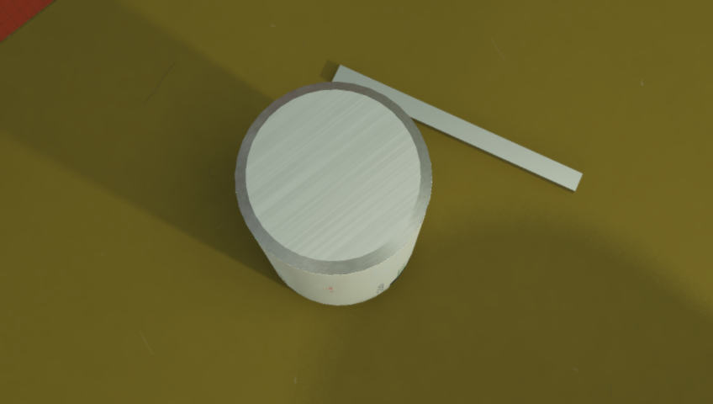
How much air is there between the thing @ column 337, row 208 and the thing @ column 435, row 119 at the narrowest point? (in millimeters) 26 millimetres.
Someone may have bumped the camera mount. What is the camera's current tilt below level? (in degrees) 80 degrees.
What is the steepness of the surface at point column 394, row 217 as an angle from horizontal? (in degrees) 0 degrees.
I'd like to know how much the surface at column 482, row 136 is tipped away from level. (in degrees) 0 degrees.
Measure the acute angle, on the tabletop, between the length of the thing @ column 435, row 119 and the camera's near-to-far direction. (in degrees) 64 degrees.
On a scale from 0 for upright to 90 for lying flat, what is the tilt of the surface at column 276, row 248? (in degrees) 44 degrees.
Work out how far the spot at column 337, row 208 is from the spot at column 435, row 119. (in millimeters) 138 millimetres.
